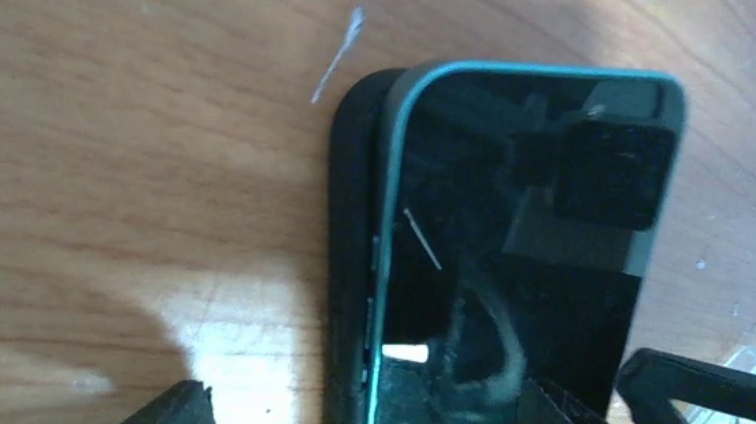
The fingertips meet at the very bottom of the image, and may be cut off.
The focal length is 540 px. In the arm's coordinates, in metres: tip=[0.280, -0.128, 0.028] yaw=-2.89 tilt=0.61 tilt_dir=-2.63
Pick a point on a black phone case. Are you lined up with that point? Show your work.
Black phone case: pixel (354, 127)
Spot straight below the gripper: (336, 387)
Error right in the picture ~ 0.005 m
Error up in the picture ~ 0.049 m
Picture right, in the arm's axes = (cos(yaw), sin(yaw)) = (cos(-2.89), sin(-2.89)) = (-0.969, -0.249)
Picture up, in the arm's axes = (-sin(yaw), cos(yaw)) = (0.249, -0.969)
Move = error right * picture right + error up * picture up = 0.005 * (-0.969, -0.249) + 0.049 * (0.249, -0.969) = (0.007, -0.049) m
Goal = tip + move = (0.280, -0.128) + (0.007, -0.049) = (0.287, -0.177) m
Distance to move = sqrt(0.007**2 + (-0.049)**2) = 0.049 m
Lined up (within 0.02 m)? 0.049 >= 0.02, so no
